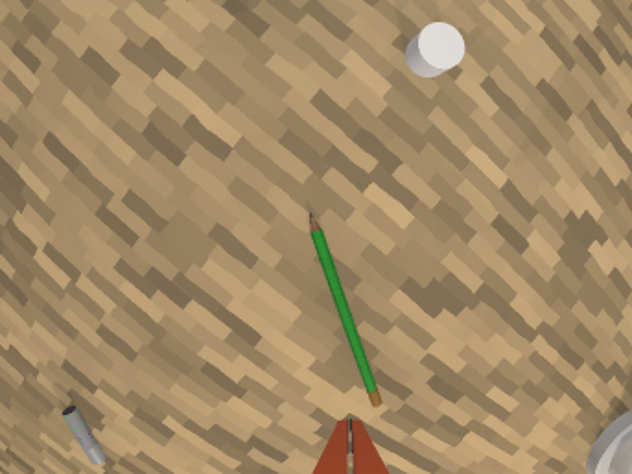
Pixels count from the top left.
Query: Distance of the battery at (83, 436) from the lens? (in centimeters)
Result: Approximately 26.3 cm.
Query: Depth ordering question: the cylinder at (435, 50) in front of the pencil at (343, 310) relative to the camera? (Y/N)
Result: Y
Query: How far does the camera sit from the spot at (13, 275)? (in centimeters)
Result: About 24.9 cm from the camera.
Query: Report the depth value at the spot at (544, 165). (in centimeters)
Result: Its depth is about 24.3 cm.
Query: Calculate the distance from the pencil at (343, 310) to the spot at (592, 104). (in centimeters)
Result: About 22.3 cm apart.
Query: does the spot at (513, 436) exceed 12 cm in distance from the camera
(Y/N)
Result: Y
